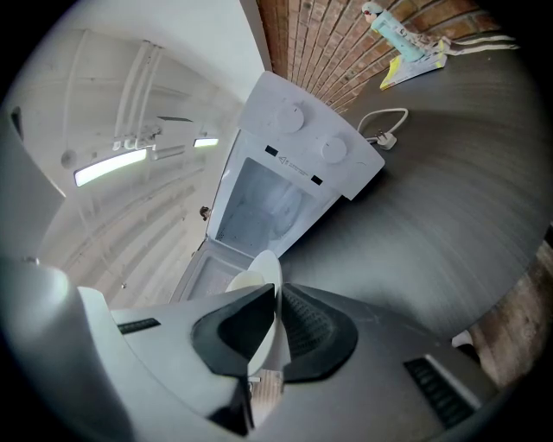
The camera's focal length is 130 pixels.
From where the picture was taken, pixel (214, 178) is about 4524 millimetres away.
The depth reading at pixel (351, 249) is 201 millimetres.
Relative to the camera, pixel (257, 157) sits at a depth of 231 millimetres.
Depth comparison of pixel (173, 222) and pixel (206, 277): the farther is pixel (173, 222).
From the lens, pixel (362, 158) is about 181 millimetres away.
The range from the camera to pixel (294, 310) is 85 millimetres.
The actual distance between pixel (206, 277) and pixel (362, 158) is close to 458 millimetres.
